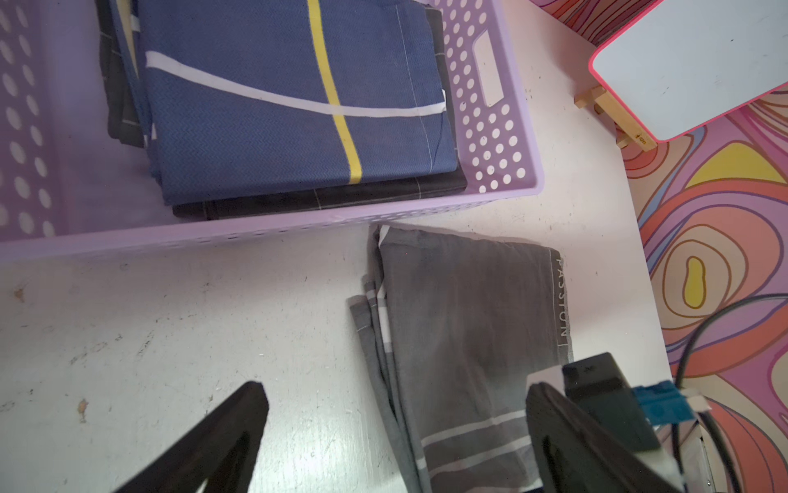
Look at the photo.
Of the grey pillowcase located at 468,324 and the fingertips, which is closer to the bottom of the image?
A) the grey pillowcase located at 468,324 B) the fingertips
B
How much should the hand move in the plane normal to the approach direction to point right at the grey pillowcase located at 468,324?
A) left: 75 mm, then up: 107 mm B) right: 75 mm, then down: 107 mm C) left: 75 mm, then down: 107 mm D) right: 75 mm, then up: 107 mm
B
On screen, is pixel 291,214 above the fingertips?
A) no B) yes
B
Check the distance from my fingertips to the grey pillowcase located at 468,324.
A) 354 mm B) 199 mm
B
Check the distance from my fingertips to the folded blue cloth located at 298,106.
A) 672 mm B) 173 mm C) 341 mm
B
